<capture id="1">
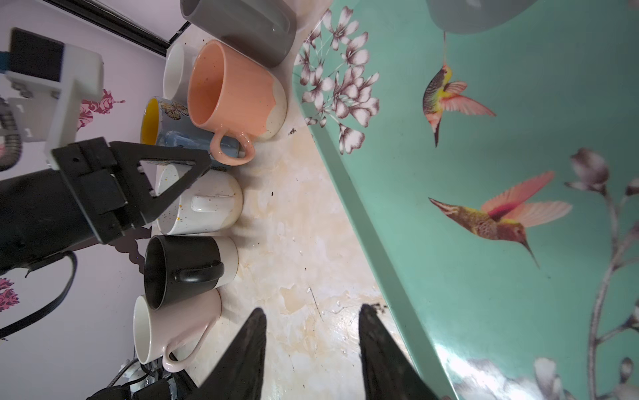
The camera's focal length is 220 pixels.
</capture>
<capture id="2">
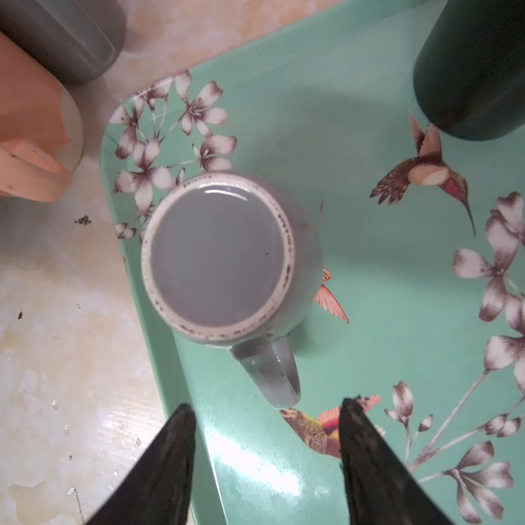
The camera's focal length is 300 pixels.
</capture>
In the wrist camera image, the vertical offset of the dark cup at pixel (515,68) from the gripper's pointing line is 96 mm up.
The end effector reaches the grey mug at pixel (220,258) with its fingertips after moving 14 mm to the left, 40 mm up and 26 mm forward.
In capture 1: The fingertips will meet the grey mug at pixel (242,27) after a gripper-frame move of 73 mm to the left, 126 mm up and 242 mm forward.
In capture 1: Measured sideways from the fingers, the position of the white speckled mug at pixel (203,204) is 129 mm to the left.
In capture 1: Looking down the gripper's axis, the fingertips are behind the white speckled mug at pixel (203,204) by 181 mm.
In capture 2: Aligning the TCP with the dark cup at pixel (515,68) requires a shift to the right.
